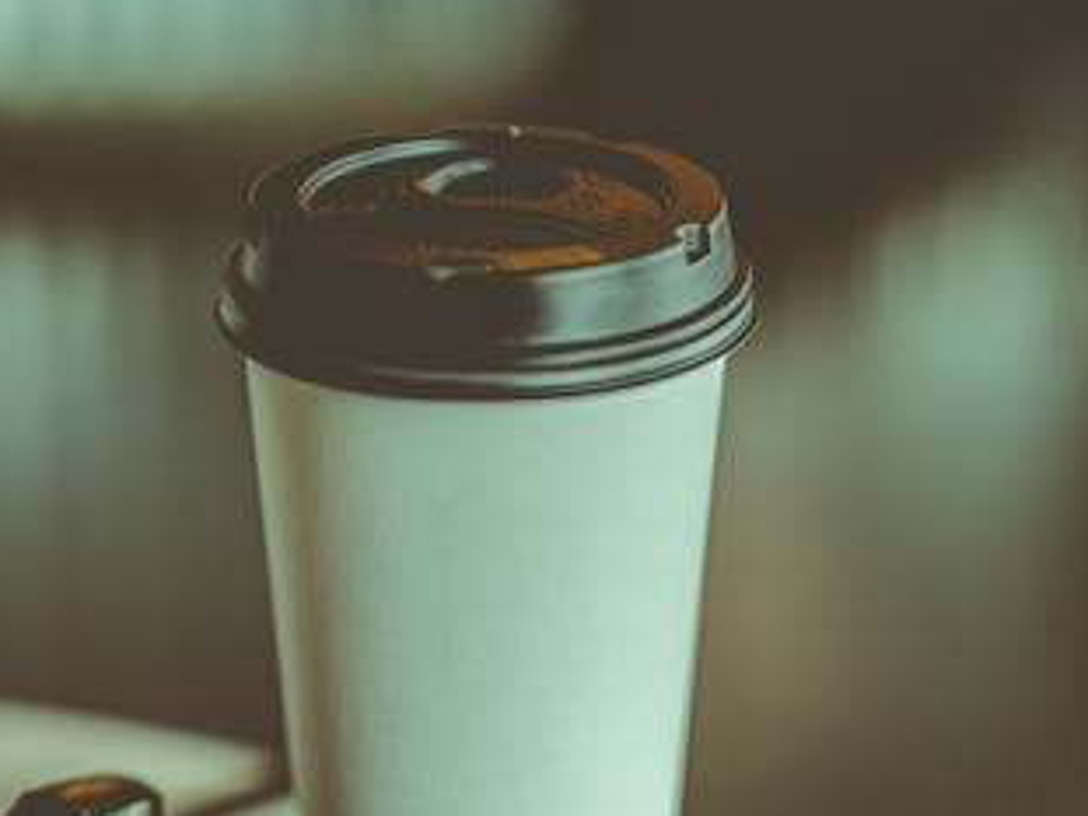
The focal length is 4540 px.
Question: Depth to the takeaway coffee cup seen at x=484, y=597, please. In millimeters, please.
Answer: 755

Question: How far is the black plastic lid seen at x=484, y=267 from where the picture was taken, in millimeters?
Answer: 728

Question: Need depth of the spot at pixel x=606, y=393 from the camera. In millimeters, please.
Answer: 736

